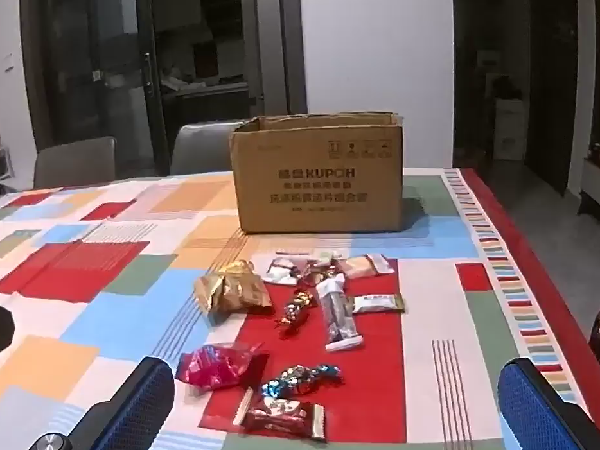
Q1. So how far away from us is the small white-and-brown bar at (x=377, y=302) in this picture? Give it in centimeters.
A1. Its depth is about 39.6 centimeters.

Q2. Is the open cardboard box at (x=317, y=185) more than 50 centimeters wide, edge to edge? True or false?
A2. false

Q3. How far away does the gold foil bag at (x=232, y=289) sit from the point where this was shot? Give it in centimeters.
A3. Maybe 39.0 centimeters.

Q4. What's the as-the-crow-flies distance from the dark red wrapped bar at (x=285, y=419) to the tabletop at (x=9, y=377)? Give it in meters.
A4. Close to 0.314 meters.

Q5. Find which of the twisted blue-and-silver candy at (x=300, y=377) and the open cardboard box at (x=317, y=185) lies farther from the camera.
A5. Probably the open cardboard box.

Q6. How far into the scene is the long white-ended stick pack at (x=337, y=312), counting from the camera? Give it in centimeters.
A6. It's about 37.1 centimeters away.

